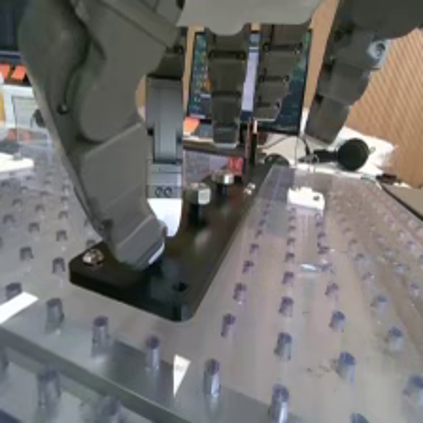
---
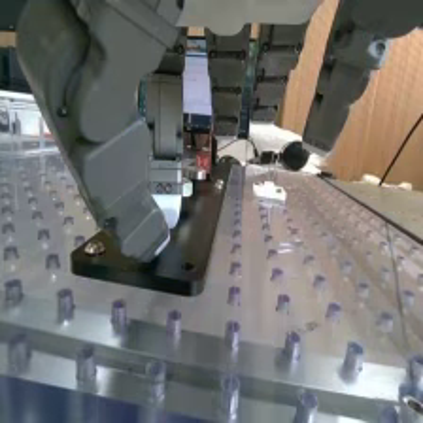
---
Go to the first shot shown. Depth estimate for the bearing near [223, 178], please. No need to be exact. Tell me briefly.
Roughly 26 cm from the viewpoint.
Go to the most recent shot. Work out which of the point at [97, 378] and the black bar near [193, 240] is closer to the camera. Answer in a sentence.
Pretty sure it's the point at [97, 378].
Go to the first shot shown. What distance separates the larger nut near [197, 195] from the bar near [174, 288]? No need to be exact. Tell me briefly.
About 8 cm, straight-line.
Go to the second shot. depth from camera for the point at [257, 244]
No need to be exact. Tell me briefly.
Roughly 19 cm from the viewpoint.
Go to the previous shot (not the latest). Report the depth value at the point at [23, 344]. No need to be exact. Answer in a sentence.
The camera is 10 cm from the point at [23, 344].
